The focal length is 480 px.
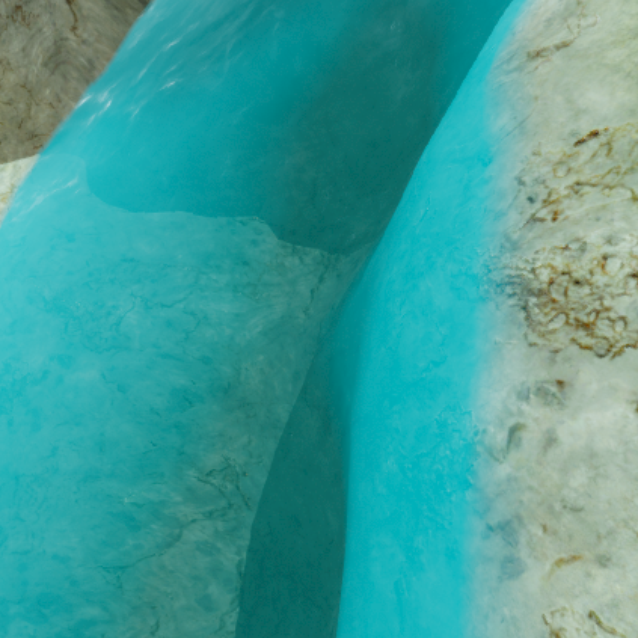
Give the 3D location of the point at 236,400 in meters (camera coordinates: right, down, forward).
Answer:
(-2.07, 2.09, 12.54)

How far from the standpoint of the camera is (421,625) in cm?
475

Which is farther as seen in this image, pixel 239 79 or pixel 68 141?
pixel 239 79

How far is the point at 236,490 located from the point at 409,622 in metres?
8.23

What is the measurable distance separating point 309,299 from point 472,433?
27.4 ft

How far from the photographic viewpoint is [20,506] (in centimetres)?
1126

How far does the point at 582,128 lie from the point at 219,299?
9.57 metres

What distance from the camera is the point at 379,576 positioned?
17.8 feet

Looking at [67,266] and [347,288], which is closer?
[347,288]

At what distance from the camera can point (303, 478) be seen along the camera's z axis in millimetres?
11764

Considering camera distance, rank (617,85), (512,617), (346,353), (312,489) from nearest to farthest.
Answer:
1. (512,617)
2. (617,85)
3. (346,353)
4. (312,489)

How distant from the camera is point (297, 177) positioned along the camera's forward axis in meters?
14.8

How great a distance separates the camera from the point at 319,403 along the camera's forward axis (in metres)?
11.3

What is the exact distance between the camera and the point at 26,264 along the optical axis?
12607 mm

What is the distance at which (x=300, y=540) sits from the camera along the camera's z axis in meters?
12.2

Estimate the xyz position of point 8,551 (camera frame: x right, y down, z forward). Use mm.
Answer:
(-6685, 5050, 11041)

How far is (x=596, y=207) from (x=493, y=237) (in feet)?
3.69

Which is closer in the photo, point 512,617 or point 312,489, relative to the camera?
point 512,617

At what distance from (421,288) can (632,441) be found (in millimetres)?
3072

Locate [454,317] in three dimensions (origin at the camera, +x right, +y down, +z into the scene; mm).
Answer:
(1622, -17, 5591)

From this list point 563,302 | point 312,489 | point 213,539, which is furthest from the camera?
point 213,539

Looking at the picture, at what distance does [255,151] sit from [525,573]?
1370 centimetres

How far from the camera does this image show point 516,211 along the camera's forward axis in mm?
5347
